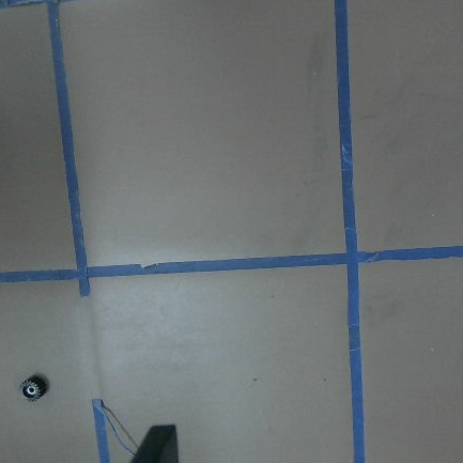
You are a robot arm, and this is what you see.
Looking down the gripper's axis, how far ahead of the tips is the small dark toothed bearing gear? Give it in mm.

Around 302 mm

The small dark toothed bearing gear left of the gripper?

Yes

